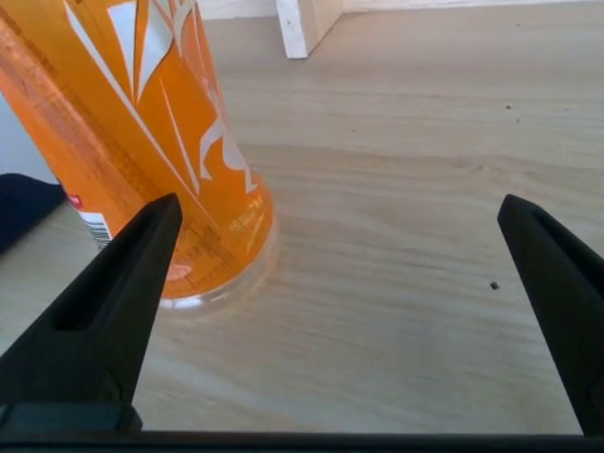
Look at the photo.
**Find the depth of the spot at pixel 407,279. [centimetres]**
15.8 centimetres

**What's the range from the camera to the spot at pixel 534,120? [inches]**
8.5 inches

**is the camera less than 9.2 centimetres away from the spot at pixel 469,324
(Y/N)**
N

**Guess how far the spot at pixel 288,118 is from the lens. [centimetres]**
26.2 centimetres

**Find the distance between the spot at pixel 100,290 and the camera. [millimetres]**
88 millimetres

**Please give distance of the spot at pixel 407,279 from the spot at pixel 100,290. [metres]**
0.109 metres

